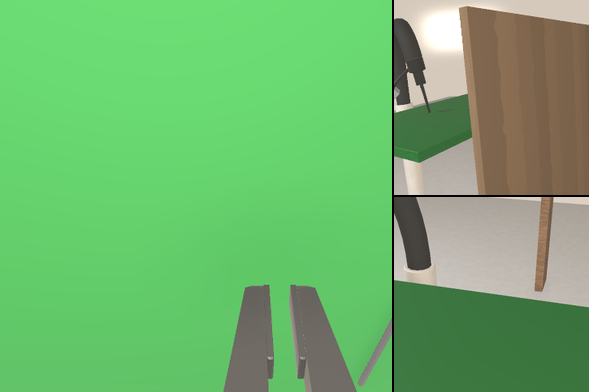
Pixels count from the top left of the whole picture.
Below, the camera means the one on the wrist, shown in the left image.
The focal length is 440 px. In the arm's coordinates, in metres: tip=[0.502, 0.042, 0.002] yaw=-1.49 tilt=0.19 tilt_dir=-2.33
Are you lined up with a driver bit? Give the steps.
Driver bit: at (382, 342)
Where the gripper would land: (270, 258)
Gap right in the picture ~ 0.053 m
Gap up in the picture ~ -0.060 m
Picture right, in the arm's axes = (cos(yaw), sin(yaw)) = (cos(-1.49), sin(-1.49)) = (0.081, -0.997)
Picture up, in the arm's axes = (-sin(yaw), cos(yaw)) = (0.997, 0.081)
Move = gap right * picture right + gap up * picture up = 0.053 * (0.081, -0.997) + (-0.060) * (0.997, 0.081) = (-0.056, -0.058) m
New position = tip + move = (0.502, 0.042) + (-0.056, -0.058) = (0.446, -0.016) m
Length of the move = sqrt((-0.056)**2 + (-0.058)**2) = 0.081 m
Lined up (within 0.02 m)? 0.081 >= 0.02, so no
